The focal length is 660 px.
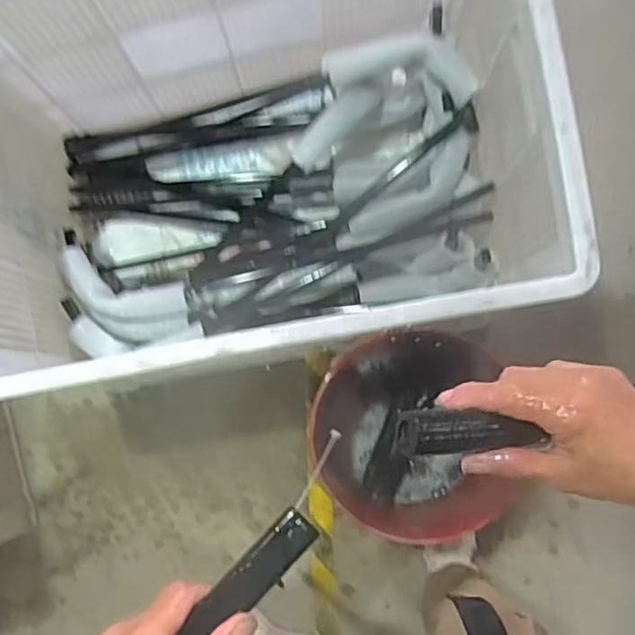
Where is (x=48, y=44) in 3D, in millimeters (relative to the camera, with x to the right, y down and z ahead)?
(-436, -436, 1069)

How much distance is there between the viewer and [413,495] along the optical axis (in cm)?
114.8

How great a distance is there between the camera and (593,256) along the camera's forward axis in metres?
0.801

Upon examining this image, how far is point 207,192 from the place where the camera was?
4.327 feet

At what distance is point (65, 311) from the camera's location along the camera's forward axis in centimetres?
113.7

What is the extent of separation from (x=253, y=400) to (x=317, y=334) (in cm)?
52.8

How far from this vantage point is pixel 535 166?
91.4cm

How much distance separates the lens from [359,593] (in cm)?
125.6

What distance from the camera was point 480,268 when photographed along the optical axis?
1165 mm

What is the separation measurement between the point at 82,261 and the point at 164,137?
32.8 cm

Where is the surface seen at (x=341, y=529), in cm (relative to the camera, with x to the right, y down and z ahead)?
(4.4, 42.1, 127.7)

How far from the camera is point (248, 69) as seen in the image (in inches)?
49.59

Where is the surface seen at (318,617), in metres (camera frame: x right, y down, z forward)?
(0.001, 0.590, 1.252)

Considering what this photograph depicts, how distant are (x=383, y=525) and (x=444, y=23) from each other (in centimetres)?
86.3

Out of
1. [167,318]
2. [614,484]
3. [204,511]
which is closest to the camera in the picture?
[614,484]

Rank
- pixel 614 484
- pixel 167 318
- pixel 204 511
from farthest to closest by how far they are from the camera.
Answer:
pixel 204 511 → pixel 167 318 → pixel 614 484

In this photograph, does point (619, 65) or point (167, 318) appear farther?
point (619, 65)

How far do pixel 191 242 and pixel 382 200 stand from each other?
15.42 inches

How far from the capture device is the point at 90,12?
3.359 feet

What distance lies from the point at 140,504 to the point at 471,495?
65.4 cm

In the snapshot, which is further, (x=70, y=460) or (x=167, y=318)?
(x=70, y=460)

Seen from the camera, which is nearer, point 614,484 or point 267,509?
point 614,484

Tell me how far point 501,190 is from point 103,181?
2.538ft
